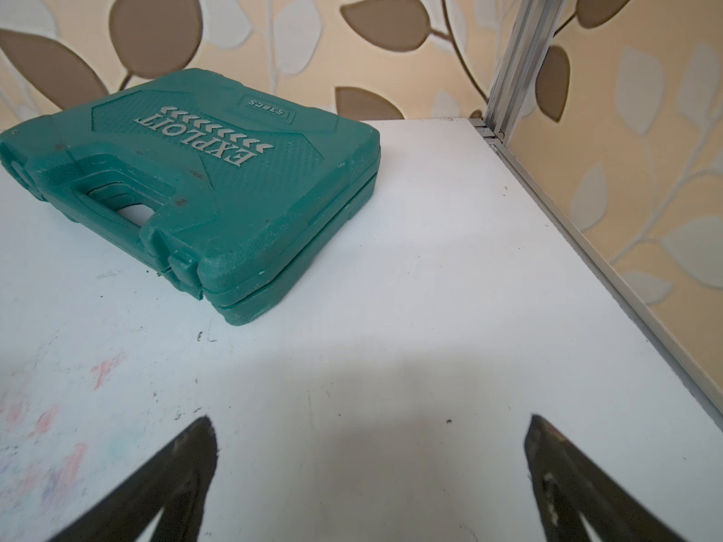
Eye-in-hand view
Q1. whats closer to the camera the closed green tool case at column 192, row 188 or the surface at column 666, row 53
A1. The closed green tool case at column 192, row 188.

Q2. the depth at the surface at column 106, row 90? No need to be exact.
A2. 0.36 m.

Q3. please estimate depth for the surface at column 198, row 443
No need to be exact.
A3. 0.09 m.

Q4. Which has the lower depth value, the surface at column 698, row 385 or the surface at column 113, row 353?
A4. The surface at column 113, row 353.

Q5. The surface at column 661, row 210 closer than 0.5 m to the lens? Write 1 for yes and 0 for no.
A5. 1

